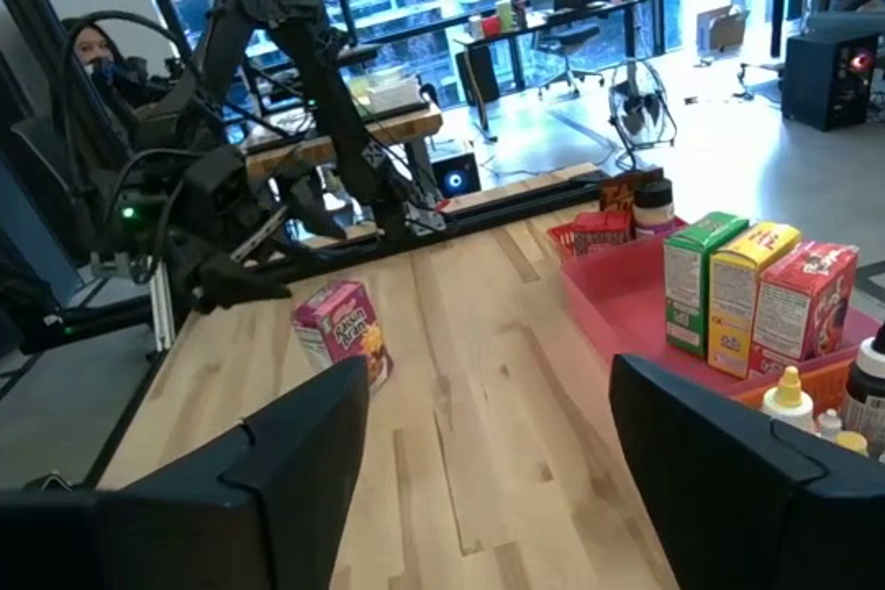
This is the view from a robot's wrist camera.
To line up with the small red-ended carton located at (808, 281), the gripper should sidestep right.
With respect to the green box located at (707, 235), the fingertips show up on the left side of the frame.
